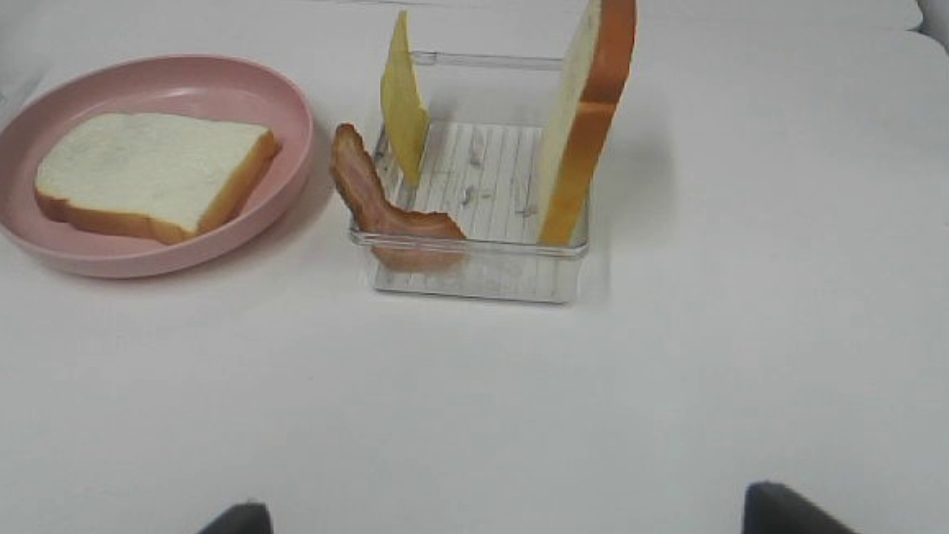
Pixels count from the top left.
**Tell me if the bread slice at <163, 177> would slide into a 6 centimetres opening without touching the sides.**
no

